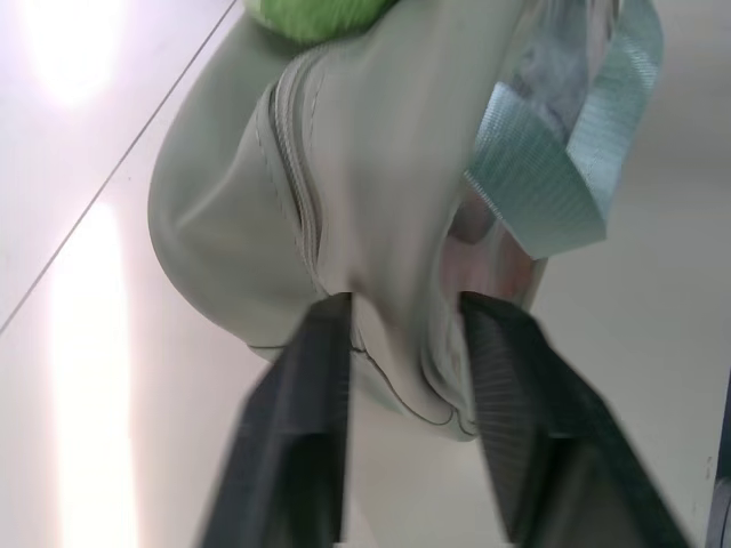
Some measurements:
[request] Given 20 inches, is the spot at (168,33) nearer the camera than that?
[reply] Yep.
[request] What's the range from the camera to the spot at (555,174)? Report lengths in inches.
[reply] Maybe 4.6 inches.
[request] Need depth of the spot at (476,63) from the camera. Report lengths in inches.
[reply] Depth: 3.6 inches.
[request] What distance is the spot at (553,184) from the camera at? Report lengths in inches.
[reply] About 4.7 inches from the camera.
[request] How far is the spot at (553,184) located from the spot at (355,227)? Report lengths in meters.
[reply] Just about 0.058 meters.
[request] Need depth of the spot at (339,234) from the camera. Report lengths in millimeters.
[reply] The camera is 106 millimeters from the spot at (339,234).
